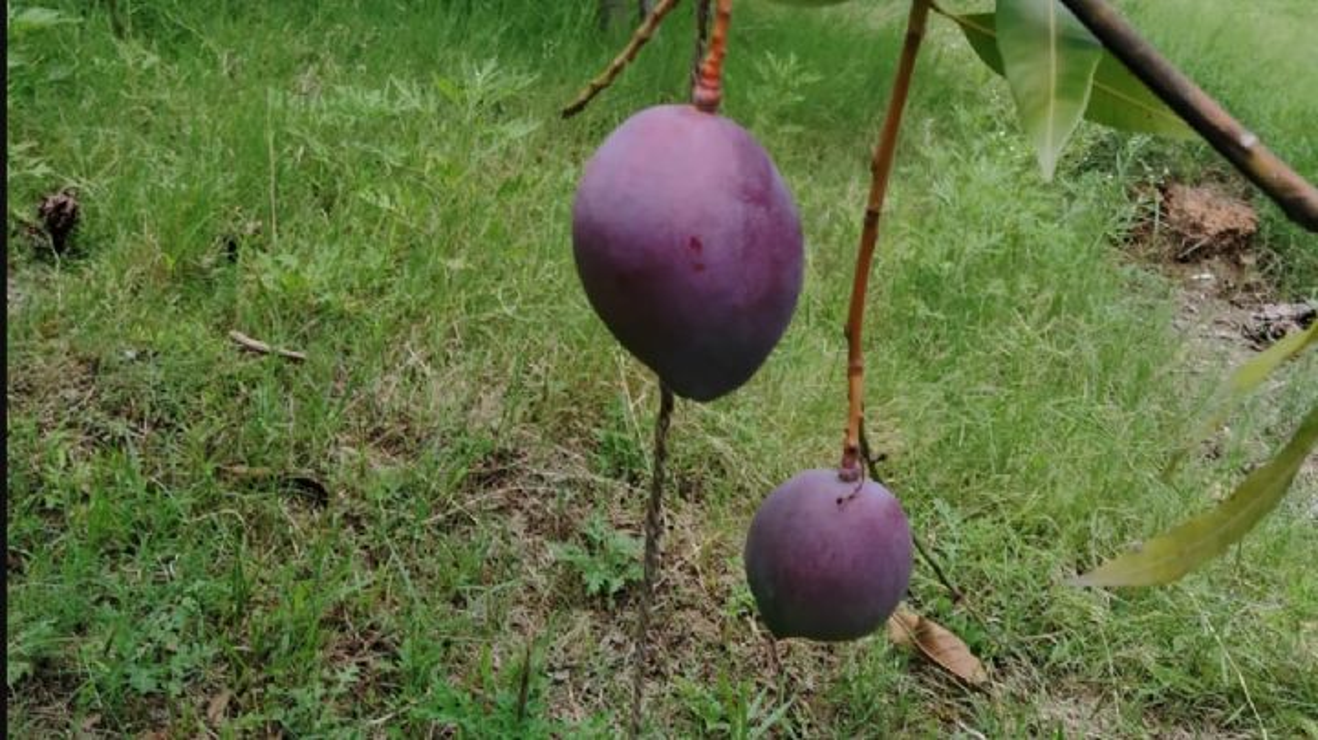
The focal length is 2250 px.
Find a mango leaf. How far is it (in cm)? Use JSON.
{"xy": [1106, 85], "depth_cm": 97.6}
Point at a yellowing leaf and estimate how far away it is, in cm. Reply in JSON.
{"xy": [1245, 385], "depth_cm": 92.4}
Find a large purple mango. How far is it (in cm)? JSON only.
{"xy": [687, 248], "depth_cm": 83.7}
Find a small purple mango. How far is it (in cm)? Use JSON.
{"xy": [828, 557], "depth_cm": 103.0}
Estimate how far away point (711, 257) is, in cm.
84.1
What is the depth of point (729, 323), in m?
0.859
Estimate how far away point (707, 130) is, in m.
0.840
